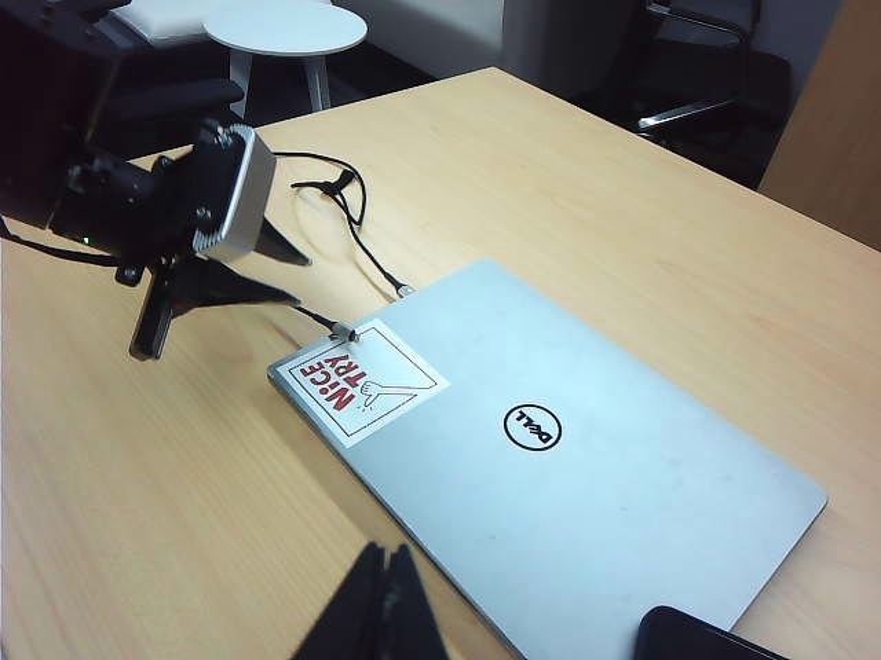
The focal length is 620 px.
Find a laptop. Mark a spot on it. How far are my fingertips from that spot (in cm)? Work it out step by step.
Where the fingertips would meet: pixel (389, 571), depth ≈ 9.6 cm
Laptop: pixel (578, 468), depth ≈ 41.0 cm
Ahead = object depth - fingertip depth = 41.0 - 9.6 = 31.4 cm
Right of the fingertips ≈ 9.4 cm
Down from the fingertips ≈ 5.5 cm
Straight-line distance = √(ahead² + right² + down²) = √(31.4² + 9.4² + 5.5²) = 33.2 cm
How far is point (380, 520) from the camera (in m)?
0.39
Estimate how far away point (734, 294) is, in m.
0.60
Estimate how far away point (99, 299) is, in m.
0.52
